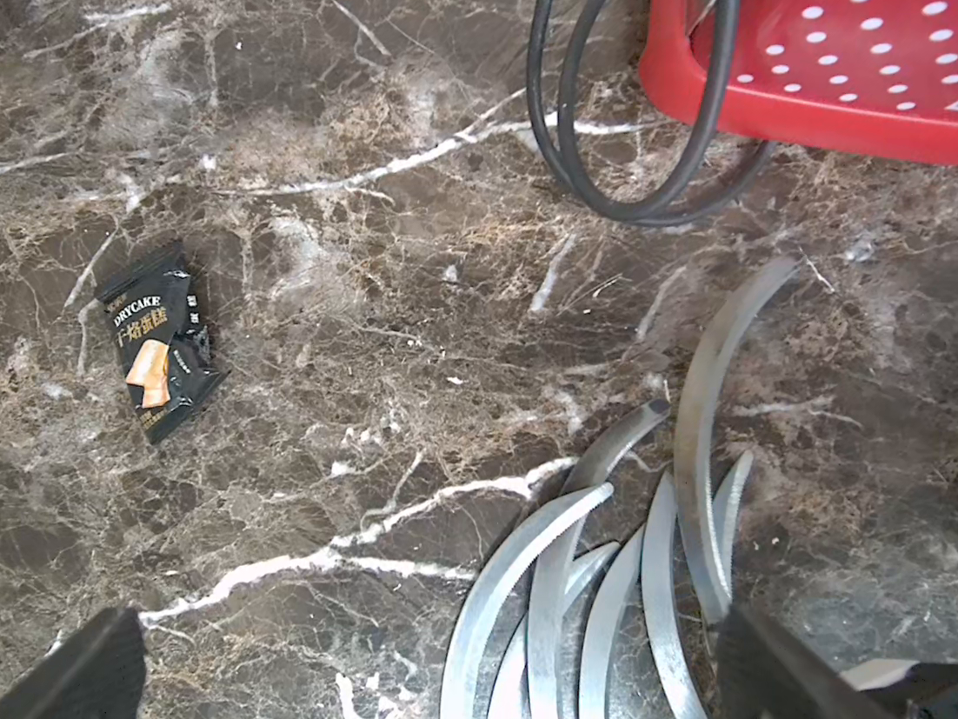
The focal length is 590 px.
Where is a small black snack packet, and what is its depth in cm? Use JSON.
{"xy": [151, 301], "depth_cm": 27.8}
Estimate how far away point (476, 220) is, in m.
0.299
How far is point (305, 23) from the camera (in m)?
0.314
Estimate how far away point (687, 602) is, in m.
0.275
